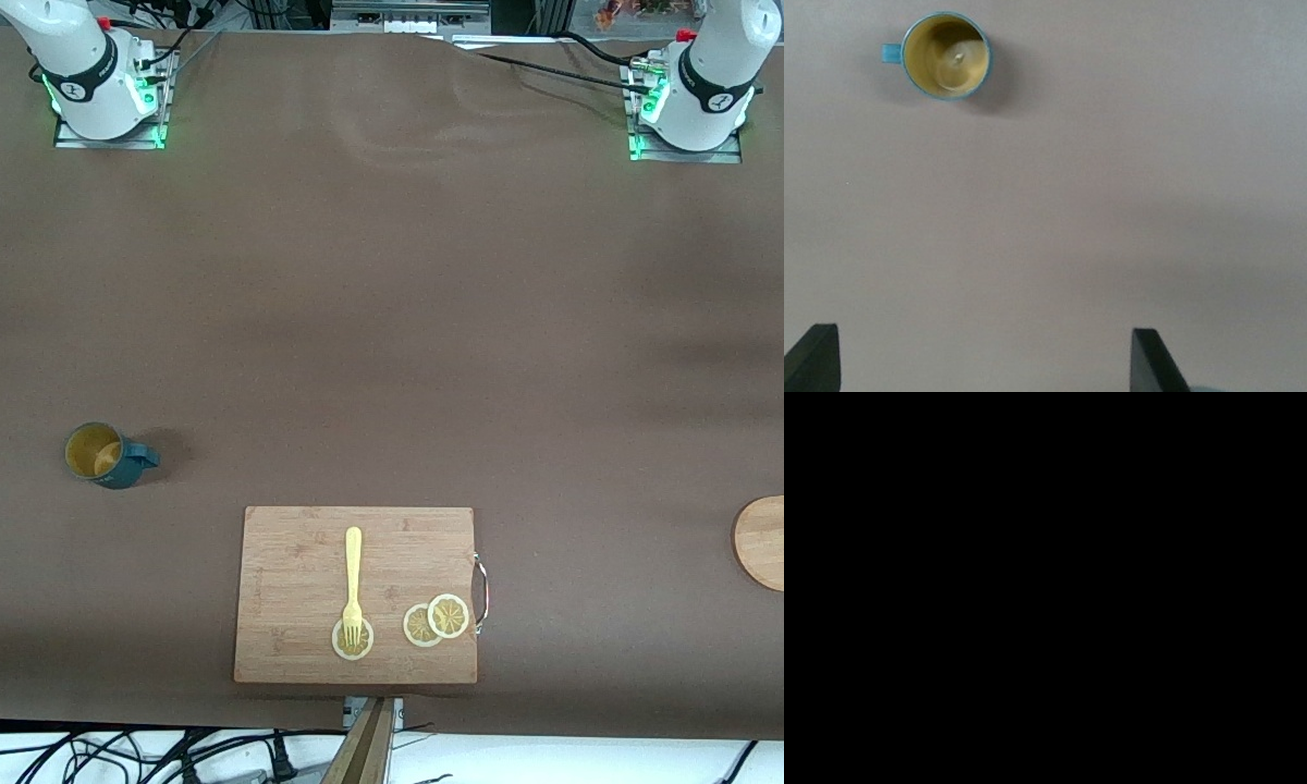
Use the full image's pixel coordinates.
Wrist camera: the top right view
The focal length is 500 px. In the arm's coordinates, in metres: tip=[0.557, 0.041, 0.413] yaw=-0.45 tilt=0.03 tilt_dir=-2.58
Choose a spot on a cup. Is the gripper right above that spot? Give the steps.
Cup: at (946, 55)
Going straight down, the gripper lands at: (1015, 158)
Gap right in the image ≈ -0.076 m
Gap up in the image ≈ 0.116 m
Image right, in the arm's axes = (cos(yaw), sin(yaw)) = (cos(-0.45), sin(-0.45)) = (0.900, -0.435)
Image up, in the arm's axes = (-sin(yaw), cos(yaw)) = (0.435, 0.900)
Move = gap right · image right + gap up · image up = -0.076 · (0.900, -0.435) + 0.116 · (0.435, 0.900) = (-0.018, 0.137) m
Target = tip + move = (0.557, 0.041) + (-0.018, 0.137) = (0.539, 0.178) m
Length of the move = √((-0.018)² + 0.137²) = 0.138 m
Lined up (within 0.02 m)? 0.138 ≥ 0.02, so no
